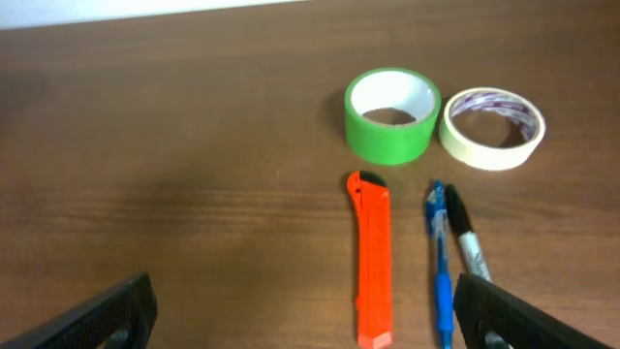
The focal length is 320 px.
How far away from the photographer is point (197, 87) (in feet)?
1.395

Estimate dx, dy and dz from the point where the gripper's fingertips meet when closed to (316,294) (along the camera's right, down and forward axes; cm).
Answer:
(0.7, 6.2, 15.7)

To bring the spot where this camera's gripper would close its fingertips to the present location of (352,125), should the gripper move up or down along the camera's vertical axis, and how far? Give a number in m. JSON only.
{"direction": "up", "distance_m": 0.081}

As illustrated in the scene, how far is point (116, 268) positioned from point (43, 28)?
0.561 meters

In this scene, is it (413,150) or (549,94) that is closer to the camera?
(413,150)

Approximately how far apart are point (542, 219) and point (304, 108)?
0.858 ft

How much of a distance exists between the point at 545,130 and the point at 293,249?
28.4 centimetres

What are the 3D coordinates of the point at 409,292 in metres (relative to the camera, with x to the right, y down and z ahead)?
(0.080, 0.093, 0.245)

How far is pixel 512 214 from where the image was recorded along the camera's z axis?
0.892ft

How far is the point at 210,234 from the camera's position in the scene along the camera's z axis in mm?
293

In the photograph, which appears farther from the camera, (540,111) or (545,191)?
(540,111)

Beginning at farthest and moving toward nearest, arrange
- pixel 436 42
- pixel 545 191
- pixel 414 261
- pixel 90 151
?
pixel 436 42 > pixel 90 151 > pixel 545 191 > pixel 414 261

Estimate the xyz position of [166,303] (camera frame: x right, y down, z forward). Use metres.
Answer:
(-0.117, 0.108, 0.260)

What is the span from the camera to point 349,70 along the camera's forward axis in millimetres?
411

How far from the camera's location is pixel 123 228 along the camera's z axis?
1.007 feet

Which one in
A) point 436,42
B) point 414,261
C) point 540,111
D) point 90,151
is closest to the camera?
point 414,261

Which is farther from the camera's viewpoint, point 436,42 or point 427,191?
point 436,42

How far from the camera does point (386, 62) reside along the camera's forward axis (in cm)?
41.2

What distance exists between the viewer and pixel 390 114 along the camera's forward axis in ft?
1.169

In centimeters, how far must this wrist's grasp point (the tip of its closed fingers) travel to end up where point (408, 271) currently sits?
18.4

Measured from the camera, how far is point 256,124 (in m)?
0.371

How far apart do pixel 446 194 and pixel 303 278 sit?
0.149 m

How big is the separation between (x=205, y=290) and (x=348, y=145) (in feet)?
0.642

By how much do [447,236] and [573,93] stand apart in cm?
24.0

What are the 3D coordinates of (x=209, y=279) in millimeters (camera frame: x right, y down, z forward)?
(-83, 91, 268)

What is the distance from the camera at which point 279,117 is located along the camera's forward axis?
373 mm

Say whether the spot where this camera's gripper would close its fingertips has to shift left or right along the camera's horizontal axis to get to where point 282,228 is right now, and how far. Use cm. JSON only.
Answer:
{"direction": "left", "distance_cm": 2.3}
